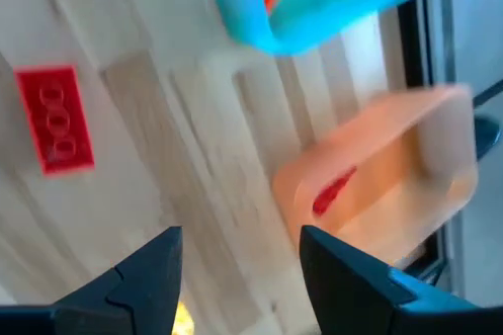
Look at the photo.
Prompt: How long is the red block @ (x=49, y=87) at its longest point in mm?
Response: 63 mm

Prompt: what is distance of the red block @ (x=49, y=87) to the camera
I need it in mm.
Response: 193 mm

